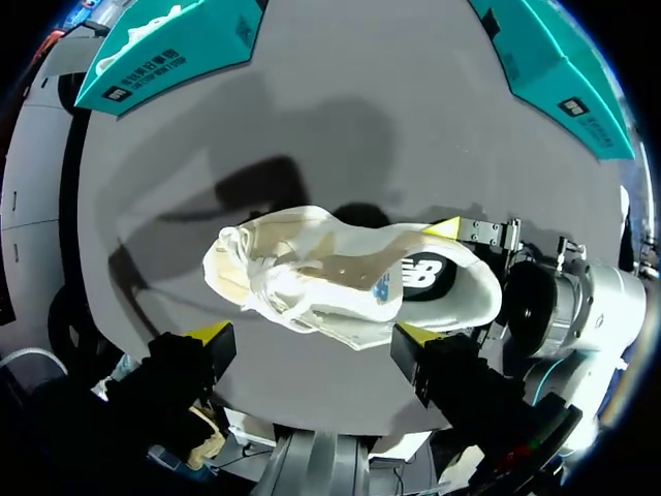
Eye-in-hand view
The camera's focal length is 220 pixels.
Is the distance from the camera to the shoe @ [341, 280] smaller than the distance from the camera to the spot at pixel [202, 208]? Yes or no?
yes

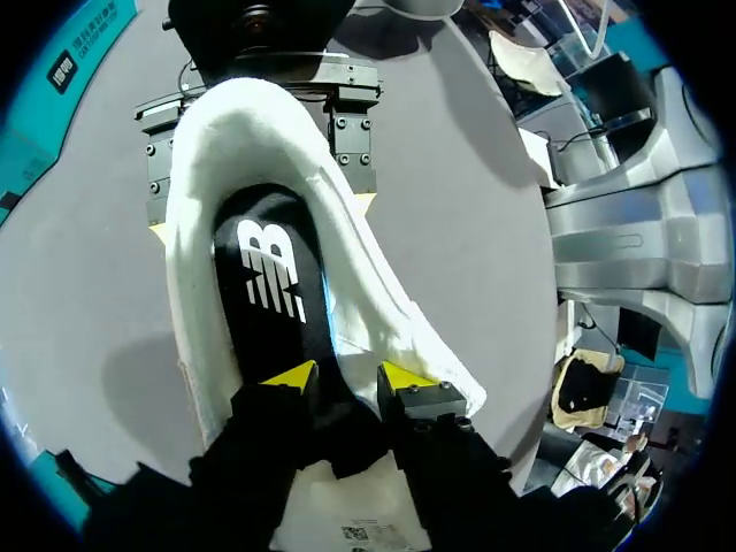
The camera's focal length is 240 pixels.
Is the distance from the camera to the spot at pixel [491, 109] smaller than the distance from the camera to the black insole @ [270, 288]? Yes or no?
no

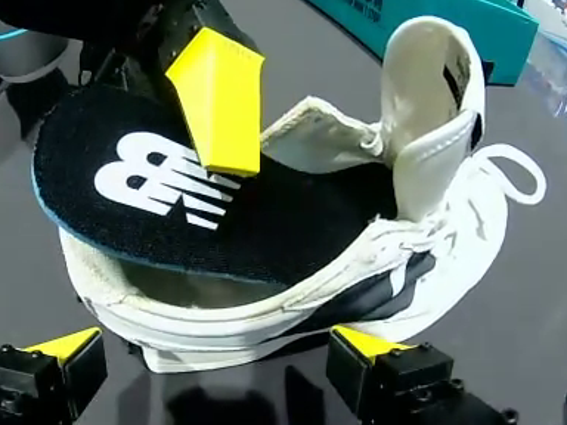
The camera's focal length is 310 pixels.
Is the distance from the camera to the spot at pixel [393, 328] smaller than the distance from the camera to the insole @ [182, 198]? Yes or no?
no

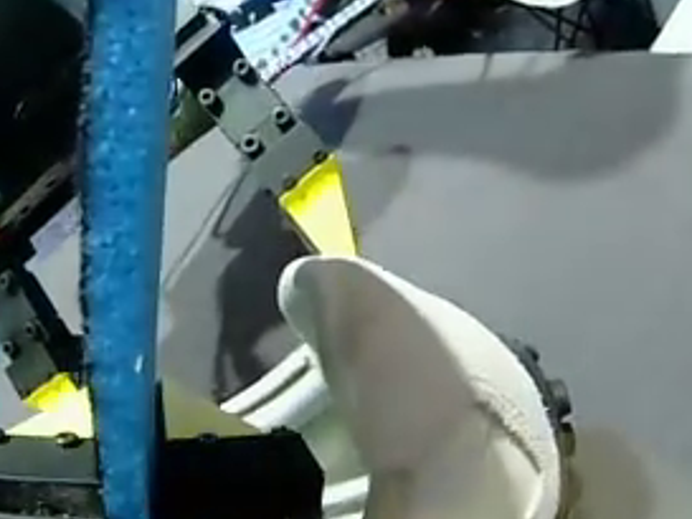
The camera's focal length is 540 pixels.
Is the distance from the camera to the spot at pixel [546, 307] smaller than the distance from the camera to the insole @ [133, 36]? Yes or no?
no

